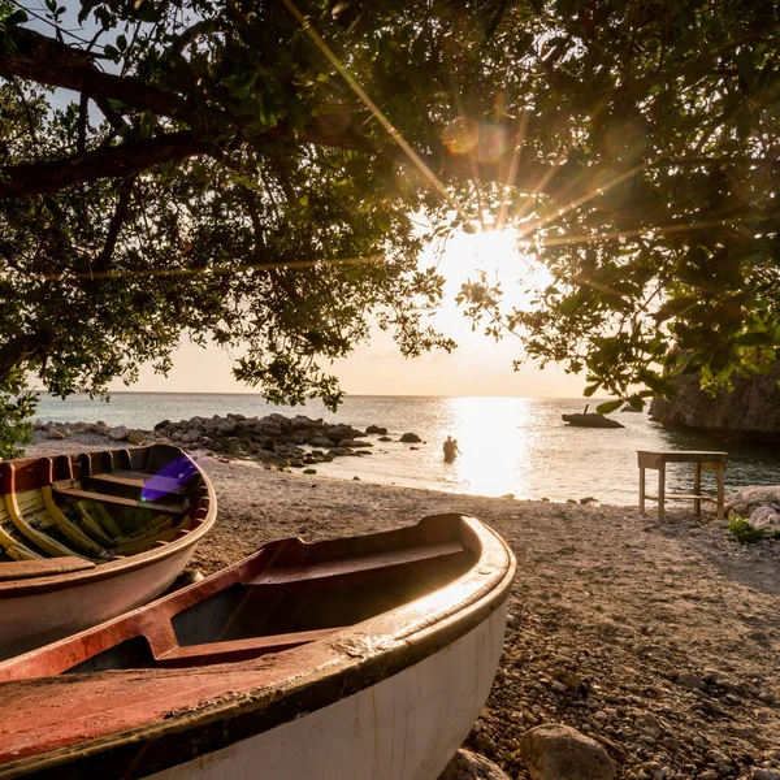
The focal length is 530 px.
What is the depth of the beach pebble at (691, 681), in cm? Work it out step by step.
Opposite edges: (677, 676), (705, 686)
Real size ≈ 26.0 cm
Apparent size = √((705 − 677)² + (686 − 676)²) = 30 px
Depth = focal length × real size ÷ apparent size = 530 × 26.0 ÷ 30 = 459.3 cm
